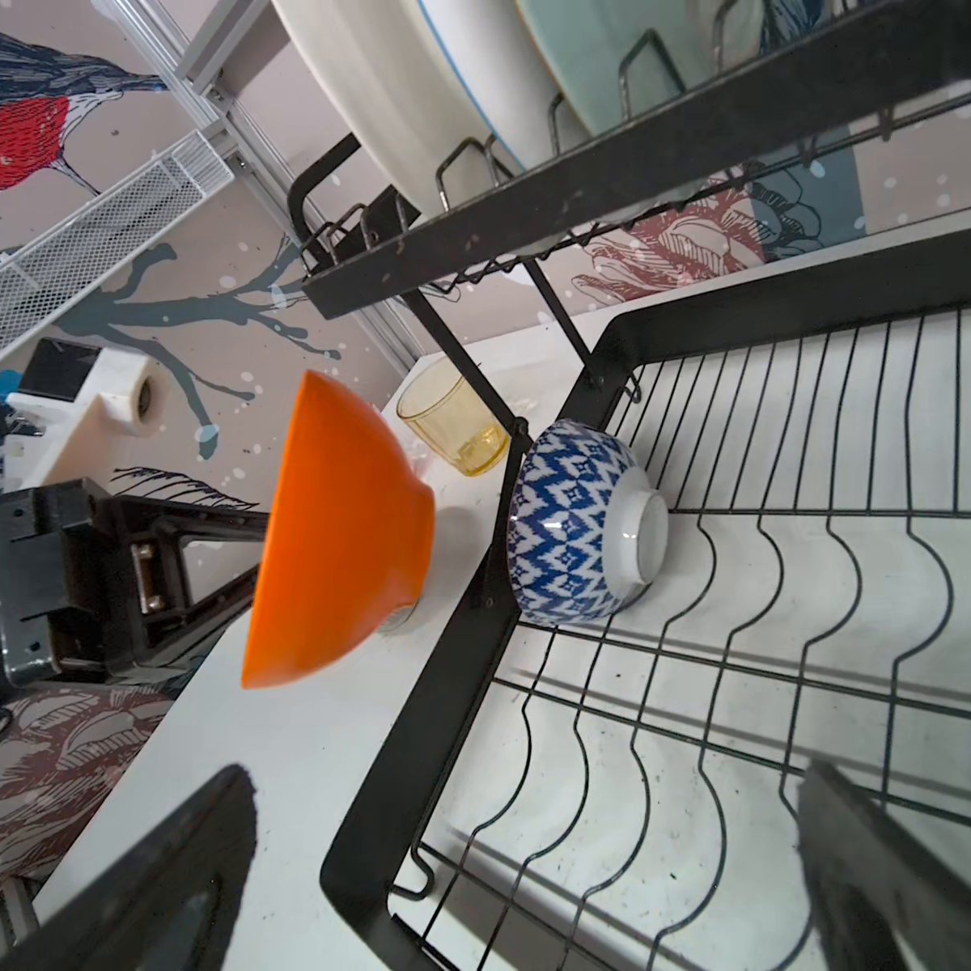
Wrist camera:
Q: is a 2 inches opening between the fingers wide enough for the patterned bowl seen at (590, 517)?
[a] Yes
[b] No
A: [b]
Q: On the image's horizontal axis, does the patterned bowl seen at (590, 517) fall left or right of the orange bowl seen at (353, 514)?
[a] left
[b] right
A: [b]
